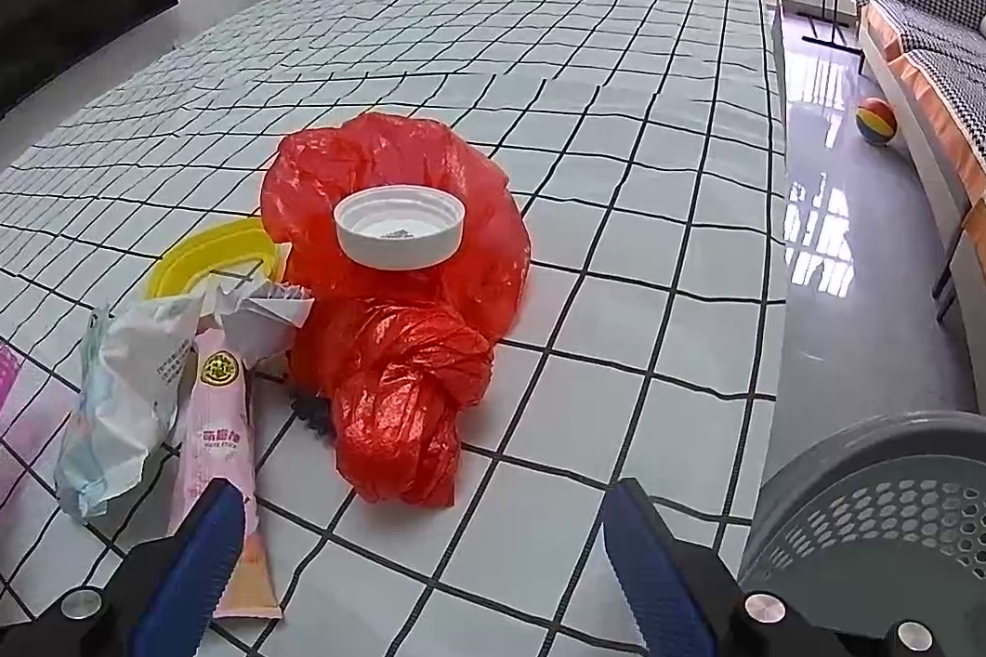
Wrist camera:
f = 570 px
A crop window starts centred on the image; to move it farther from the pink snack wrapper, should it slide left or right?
Right

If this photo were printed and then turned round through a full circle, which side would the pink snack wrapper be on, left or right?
Left

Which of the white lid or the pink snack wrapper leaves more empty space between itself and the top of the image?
The pink snack wrapper

